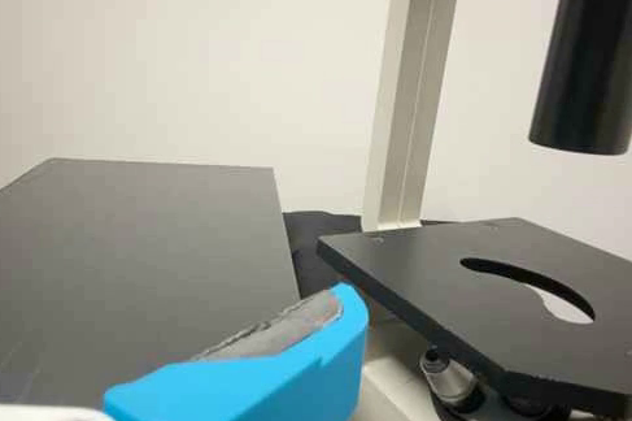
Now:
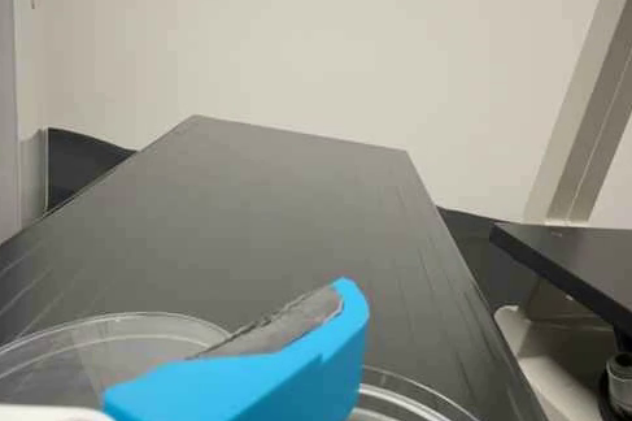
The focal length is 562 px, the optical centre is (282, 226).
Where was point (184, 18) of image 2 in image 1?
[48, 57]
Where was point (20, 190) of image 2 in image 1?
out of view
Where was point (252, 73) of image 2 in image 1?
[127, 104]
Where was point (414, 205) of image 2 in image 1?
[261, 226]
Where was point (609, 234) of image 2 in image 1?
[429, 231]
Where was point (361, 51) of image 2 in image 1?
[233, 72]
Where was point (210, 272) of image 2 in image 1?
[9, 335]
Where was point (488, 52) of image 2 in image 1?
[353, 61]
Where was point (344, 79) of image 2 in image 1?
[221, 101]
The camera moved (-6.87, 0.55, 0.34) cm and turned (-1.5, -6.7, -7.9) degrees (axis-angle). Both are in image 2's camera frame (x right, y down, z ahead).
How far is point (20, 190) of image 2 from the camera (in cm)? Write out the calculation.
In image 1: out of view, so can't triangulate
Depth by eye ≈ 37.4 cm
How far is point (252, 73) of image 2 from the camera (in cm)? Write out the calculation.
In image 1: (127, 104)
Lens distortion: small
Corrected for the turn = (127, 104) rotated by (1.5, 6.7, 7.9) degrees = (214, 76)
Disparity in x = 214 - 252 = -38 px
Pixels from centre = 214 - 282 = -68 px
Depth = (focal length × move right - pixels from centre × move ahead) / disparity = (562 × (-6.87) - (-68) × 0.34) / (-38) = (-3860.94 - (-23.12)) / (-38) = -3837.82 / (-38) = 101.0 cm
